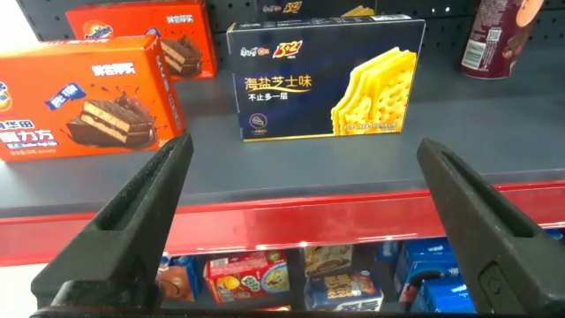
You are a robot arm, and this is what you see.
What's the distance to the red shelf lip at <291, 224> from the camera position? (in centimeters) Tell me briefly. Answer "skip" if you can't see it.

Around 23.7 centimetres.

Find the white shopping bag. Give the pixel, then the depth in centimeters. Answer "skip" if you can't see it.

skip

